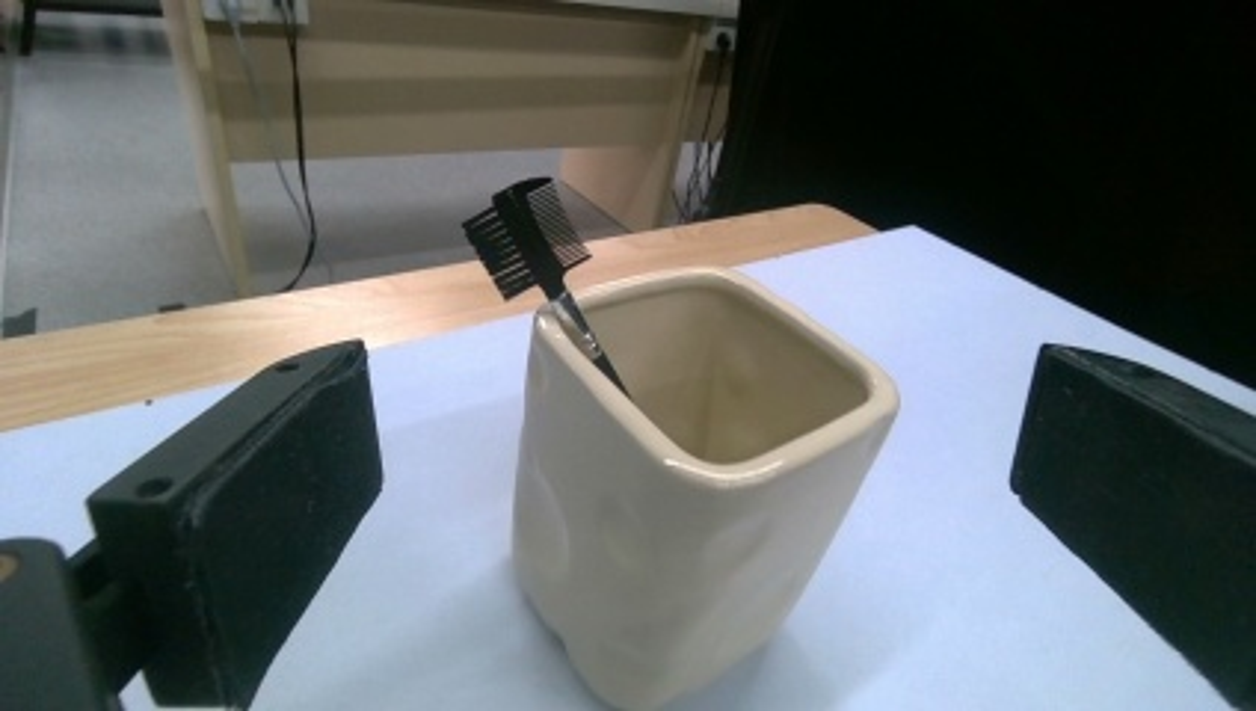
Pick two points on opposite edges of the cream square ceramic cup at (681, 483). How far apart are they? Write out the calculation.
Actual size ~ 9.8 cm
Endpoints: (516, 472), (855, 496)
Size in pixels = sqrt((855 - 516)**2 + (496 - 472)**2) = 340 px
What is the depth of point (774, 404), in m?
0.21
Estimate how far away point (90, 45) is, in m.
2.92
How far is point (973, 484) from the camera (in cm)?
31.7
